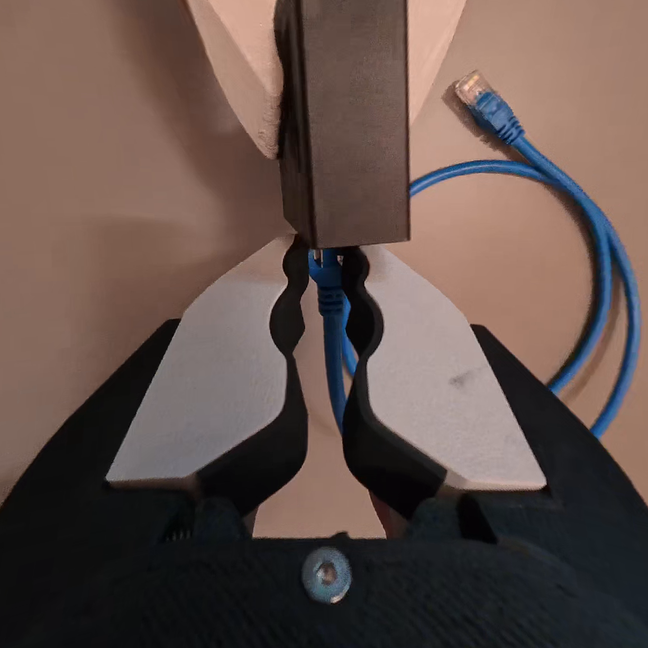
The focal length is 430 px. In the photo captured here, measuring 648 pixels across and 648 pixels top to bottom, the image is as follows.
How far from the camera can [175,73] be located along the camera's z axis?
0.625 ft

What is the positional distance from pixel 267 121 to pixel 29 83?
159 millimetres

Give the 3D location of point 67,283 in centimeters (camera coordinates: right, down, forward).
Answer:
(-13.1, -2.3, 21.7)

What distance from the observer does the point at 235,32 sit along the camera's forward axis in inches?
3.63

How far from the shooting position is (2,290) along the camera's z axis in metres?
0.22

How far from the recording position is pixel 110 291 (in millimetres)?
219

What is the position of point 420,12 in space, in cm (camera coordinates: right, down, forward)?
(2.4, -7.8, 9.8)

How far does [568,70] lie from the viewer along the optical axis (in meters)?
0.20

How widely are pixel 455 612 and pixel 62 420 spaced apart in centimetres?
24.3

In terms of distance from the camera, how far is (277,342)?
0.10 metres

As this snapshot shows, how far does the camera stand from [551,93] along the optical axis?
0.667 ft

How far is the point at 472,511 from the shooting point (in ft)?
0.21

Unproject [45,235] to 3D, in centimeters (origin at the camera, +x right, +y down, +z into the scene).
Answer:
(-13.8, -4.6, 20.9)

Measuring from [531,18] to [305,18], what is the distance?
0.586ft

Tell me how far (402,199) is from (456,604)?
2.90 inches

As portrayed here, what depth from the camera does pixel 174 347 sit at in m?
0.09

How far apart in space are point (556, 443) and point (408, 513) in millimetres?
27
